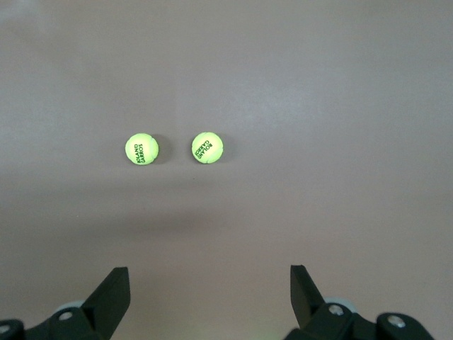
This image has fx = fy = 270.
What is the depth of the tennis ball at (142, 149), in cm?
54.8
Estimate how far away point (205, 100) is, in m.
0.620
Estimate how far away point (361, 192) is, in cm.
65.4
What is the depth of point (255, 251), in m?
0.671
